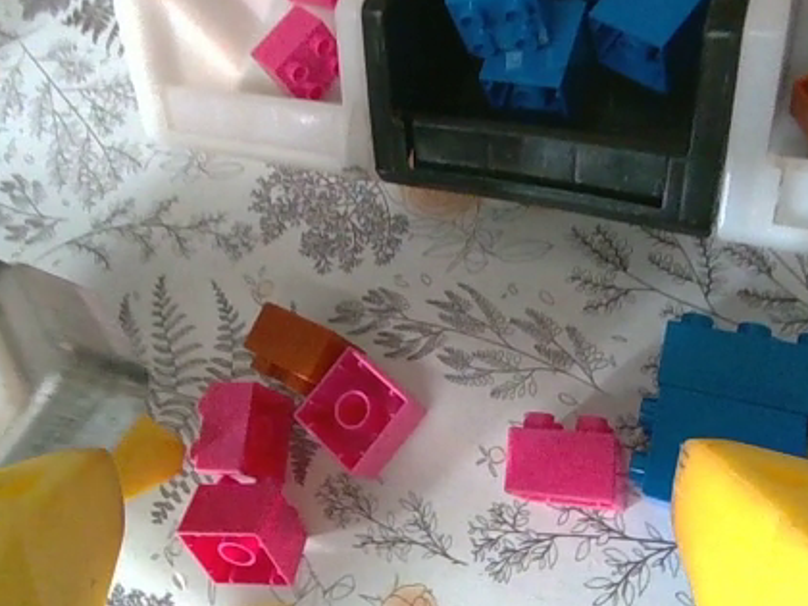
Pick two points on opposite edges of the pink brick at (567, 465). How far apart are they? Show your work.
Physical span ≈ 2.1 cm
Opposite edges: (565, 506), (570, 429)
Span in the image = √((570 - 565)² + (506 - 429)²) = 77 px
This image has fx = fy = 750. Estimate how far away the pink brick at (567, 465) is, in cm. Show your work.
Depth = focal length · physical span / span in the image = 750 · 2.1 / 77 = 20.5 cm
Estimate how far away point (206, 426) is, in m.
0.266
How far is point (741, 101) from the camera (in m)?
0.210
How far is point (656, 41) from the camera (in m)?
0.261
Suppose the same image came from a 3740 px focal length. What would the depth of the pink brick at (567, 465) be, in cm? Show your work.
Depth = focal length · physical span / span in the image = 3740 · 2.1 / 77 = 102.0 cm
